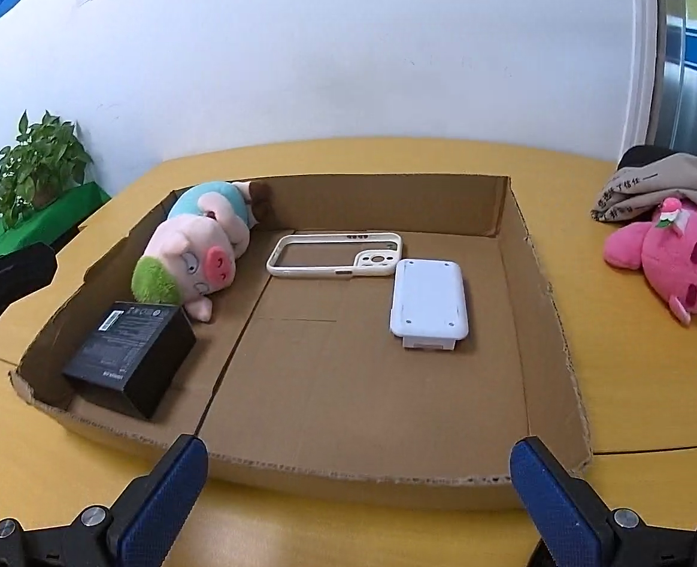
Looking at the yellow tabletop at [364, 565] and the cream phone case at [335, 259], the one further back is the cream phone case.
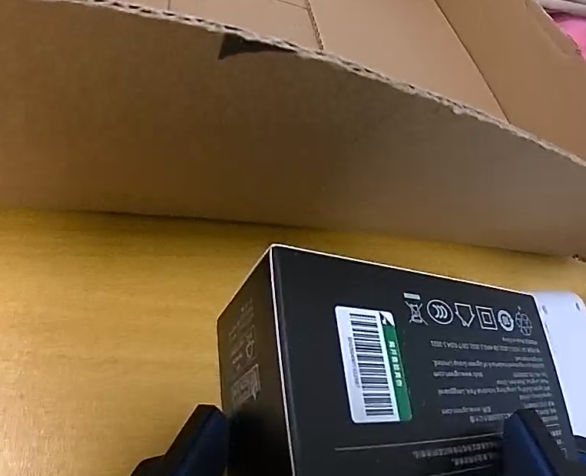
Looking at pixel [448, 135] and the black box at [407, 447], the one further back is pixel [448, 135].
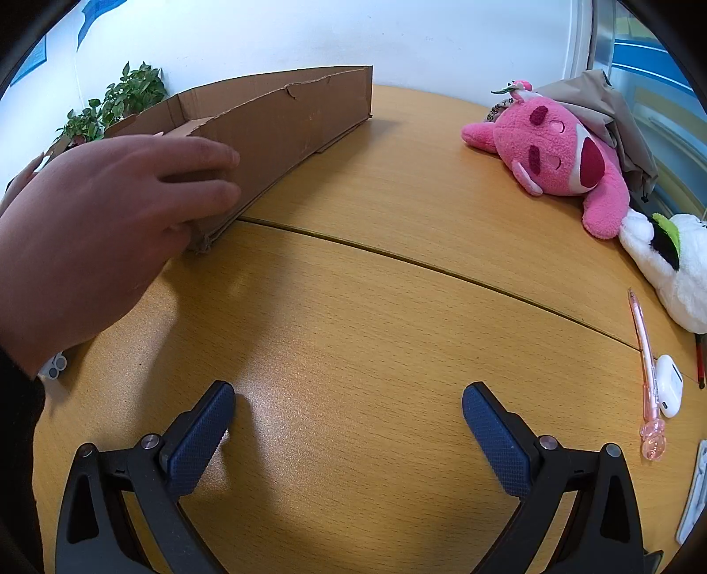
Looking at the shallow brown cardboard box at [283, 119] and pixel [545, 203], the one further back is pixel [545, 203].
